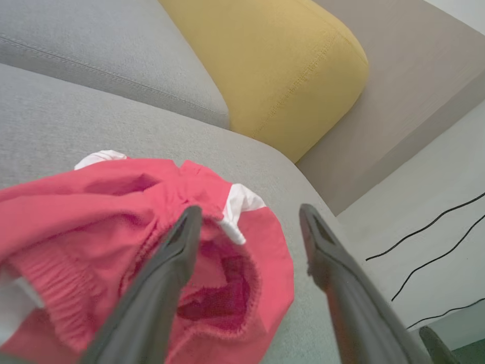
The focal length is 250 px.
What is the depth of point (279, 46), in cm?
61.1
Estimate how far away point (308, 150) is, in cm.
86.7
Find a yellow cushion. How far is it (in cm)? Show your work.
Location: (281, 53)
Opposite edges: (217, 86), (337, 19)
Apparent span = sqrt((337 - 217)**2 + (86 - 19)**2) = 137 px
Actual span ~ 35.1 cm
Depth = focal length * actual span / apparent span = 250 * 35.1 / 137 = 64.1 cm
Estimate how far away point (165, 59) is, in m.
0.606
